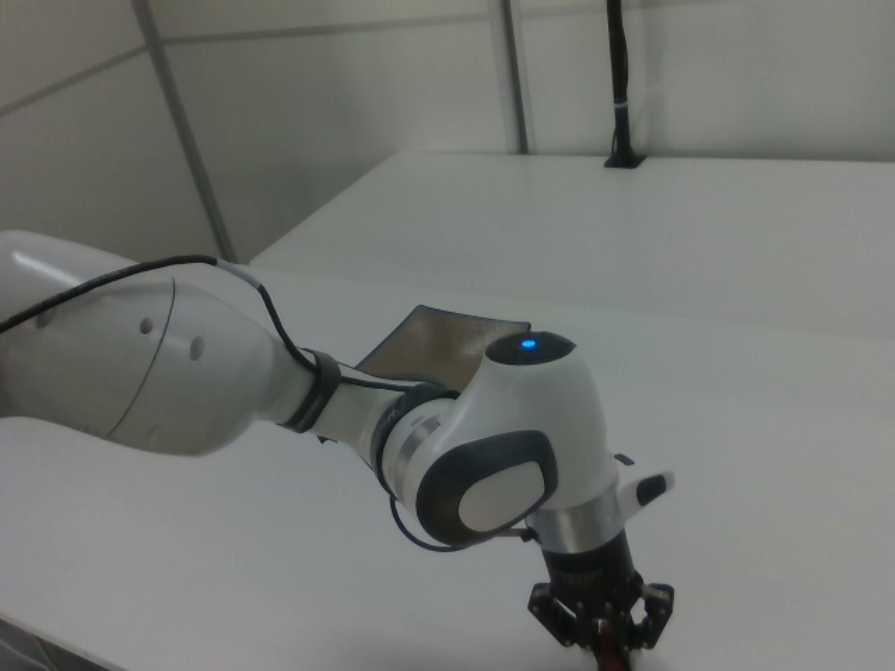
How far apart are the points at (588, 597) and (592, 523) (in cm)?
8.2
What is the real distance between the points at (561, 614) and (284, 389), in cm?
35.1
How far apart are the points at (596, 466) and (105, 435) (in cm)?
36.2
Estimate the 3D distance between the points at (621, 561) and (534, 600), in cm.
10.7
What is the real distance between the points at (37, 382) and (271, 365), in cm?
14.0
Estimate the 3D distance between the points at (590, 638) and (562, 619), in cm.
3.5
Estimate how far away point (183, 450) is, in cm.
52.0
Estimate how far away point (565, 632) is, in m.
0.78
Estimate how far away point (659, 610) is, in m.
0.73
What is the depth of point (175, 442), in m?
0.51
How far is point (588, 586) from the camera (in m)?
0.71
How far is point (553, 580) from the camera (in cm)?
73.4
